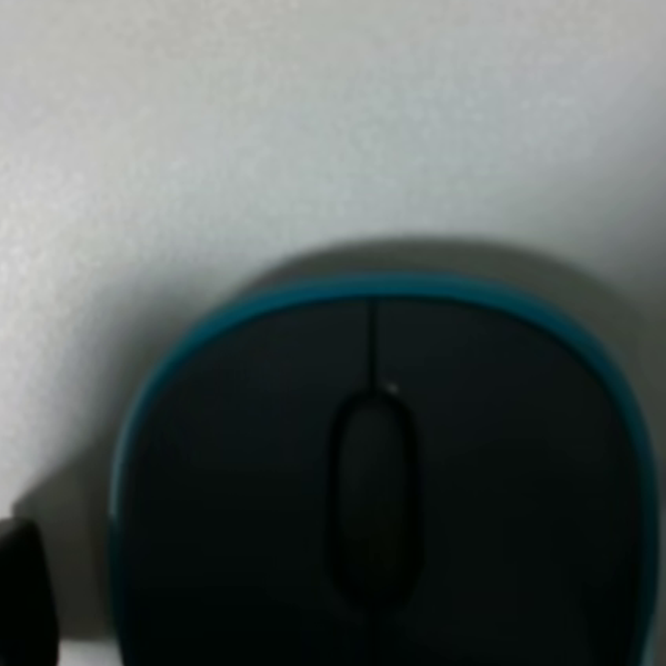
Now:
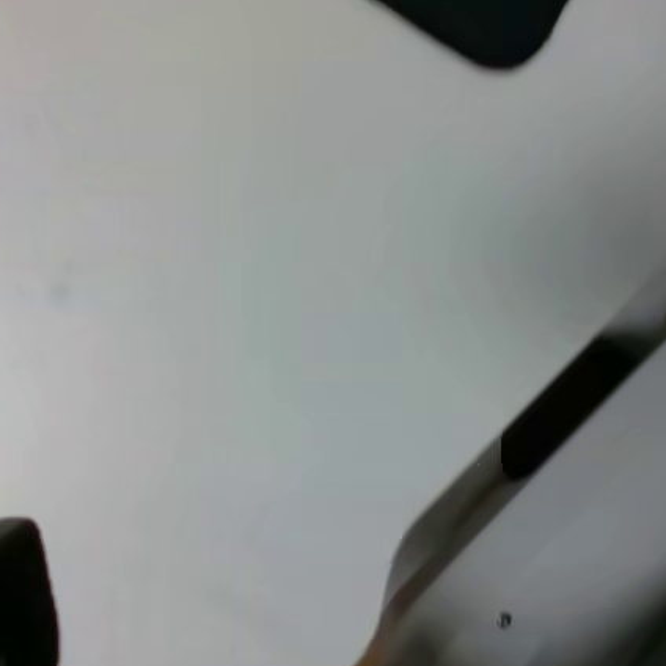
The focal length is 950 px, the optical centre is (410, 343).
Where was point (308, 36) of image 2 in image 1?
out of view
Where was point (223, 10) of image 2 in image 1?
out of view
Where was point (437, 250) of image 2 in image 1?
out of view
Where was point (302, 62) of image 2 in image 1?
out of view
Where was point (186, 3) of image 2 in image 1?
out of view
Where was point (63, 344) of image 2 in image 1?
out of view
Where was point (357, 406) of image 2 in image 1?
out of view
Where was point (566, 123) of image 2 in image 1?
out of view
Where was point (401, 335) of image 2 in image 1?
out of view
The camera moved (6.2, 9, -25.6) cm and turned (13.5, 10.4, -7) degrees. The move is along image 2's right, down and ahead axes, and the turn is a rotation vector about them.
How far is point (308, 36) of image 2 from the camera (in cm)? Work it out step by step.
In image 1: out of view, so can't triangulate
Depth by eye ≈ 36.4 cm
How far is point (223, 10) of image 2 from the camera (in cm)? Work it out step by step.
In image 1: out of view, so can't triangulate
Depth by eye ≈ 35.8 cm
